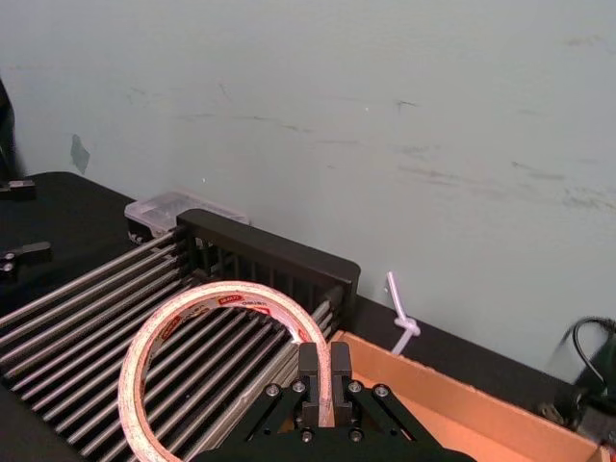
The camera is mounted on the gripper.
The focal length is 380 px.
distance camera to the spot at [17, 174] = 95.2 cm
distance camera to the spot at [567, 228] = 30.4 cm
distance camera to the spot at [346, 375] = 15.8 cm
